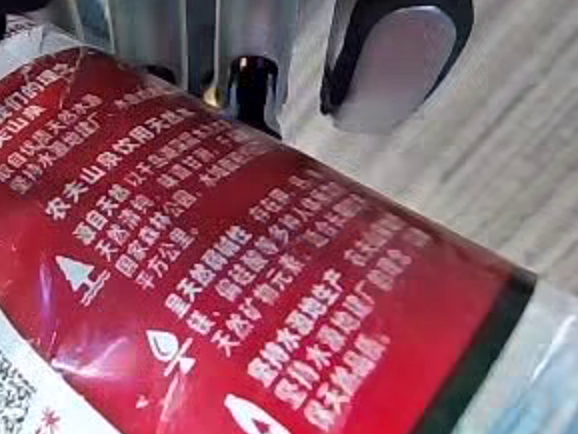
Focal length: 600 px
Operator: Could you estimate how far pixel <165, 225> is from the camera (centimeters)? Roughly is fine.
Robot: Roughly 7 centimeters from the viewpoint.
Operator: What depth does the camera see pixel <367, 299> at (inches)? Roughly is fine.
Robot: The camera is 3 inches from pixel <367, 299>.
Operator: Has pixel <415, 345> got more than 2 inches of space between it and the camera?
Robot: yes
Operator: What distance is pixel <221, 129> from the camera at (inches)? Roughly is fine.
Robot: It's 3 inches away.
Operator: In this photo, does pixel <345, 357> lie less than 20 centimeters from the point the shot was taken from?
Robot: yes
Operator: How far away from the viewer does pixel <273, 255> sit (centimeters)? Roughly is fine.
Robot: Looks like 7 centimeters.
